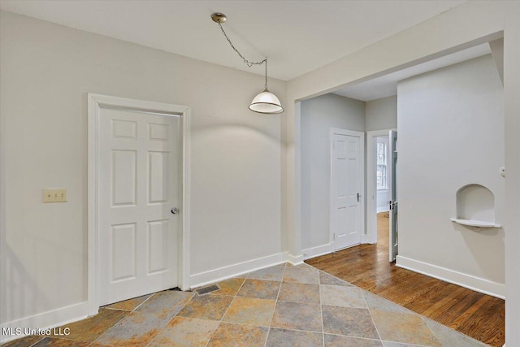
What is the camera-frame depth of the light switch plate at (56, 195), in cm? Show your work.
Edges: (42, 196), (67, 195)
Real size across the view ≈ 21.7 cm
Apparent size = √((67 - 42)² + (196 - 195)²) = 25 px
Focal length ≈ 250 px
Depth = focal length × real size / apparent size = 250 × 21.7 / 25 = 217.0 cm
